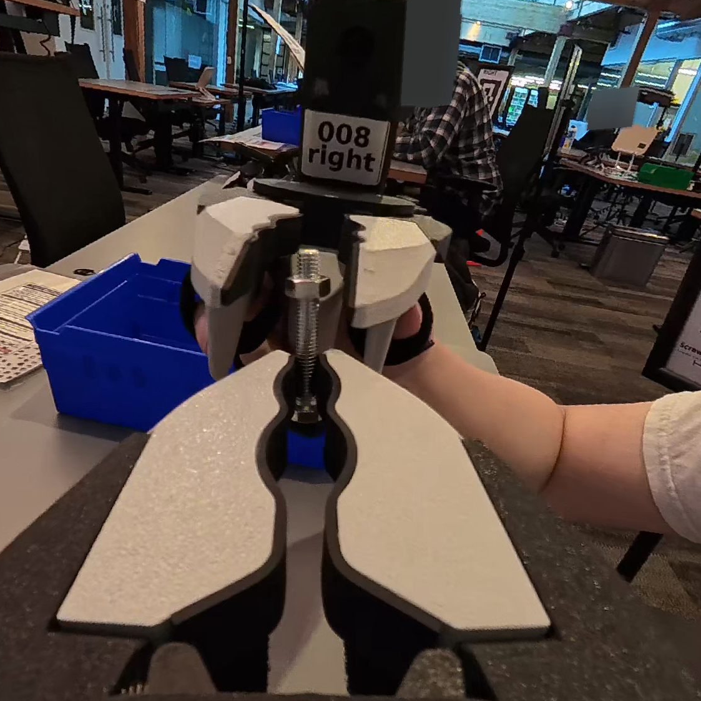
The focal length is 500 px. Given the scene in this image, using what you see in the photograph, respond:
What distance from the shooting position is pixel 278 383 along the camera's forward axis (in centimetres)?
11.1

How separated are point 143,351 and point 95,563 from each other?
371 mm

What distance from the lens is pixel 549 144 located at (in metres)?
1.891

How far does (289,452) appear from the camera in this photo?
0.452 metres

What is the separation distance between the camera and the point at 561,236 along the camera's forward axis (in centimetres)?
498.9

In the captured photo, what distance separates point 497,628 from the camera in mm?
63

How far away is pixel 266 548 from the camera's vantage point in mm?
71

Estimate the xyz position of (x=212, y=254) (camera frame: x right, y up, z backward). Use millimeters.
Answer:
(-37, 25, -133)

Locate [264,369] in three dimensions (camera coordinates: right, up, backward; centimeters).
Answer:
(-2.0, -0.5, -11.5)

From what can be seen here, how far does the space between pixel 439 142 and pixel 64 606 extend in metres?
2.074

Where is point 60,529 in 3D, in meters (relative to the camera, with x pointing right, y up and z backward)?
(-0.044, -0.027, -0.070)

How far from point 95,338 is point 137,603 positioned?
395 mm

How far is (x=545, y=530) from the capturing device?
0.079 metres

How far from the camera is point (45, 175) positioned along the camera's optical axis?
110.9 centimetres

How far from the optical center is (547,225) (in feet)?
16.790
